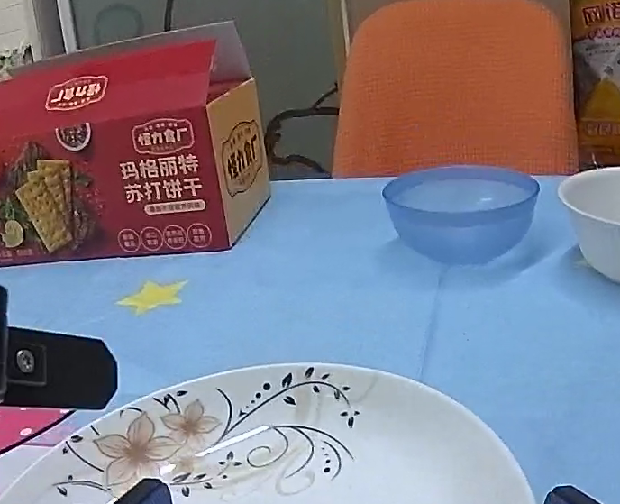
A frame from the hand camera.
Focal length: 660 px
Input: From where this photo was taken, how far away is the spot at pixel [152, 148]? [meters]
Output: About 0.475 m.
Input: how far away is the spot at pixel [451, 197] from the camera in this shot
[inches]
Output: About 18.6 in.
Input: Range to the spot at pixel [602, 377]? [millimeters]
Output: About 286 mm.
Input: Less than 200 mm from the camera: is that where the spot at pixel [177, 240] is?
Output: Nope.
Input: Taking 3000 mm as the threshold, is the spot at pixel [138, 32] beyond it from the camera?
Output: Nope.
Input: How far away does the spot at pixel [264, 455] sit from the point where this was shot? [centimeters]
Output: About 23.4 cm.
